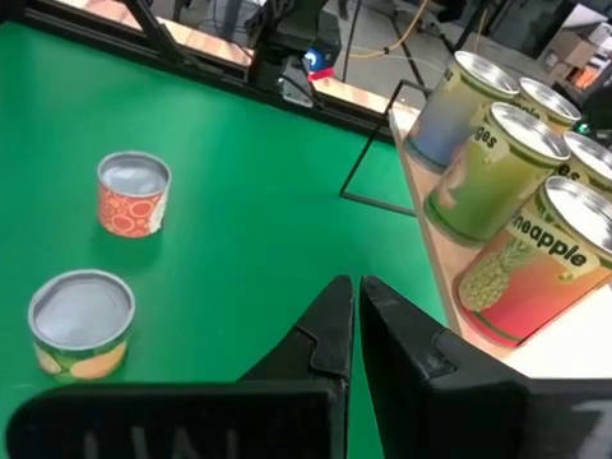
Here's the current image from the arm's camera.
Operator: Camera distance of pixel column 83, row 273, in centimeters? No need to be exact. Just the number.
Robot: 30
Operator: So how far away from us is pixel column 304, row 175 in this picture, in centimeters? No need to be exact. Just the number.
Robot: 59
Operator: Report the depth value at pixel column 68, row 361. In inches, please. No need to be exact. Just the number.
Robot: 11
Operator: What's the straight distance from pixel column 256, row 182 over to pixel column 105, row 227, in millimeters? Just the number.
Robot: 194
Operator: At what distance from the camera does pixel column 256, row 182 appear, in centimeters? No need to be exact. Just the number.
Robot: 54
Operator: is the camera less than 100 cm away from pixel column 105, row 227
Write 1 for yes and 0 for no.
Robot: 1
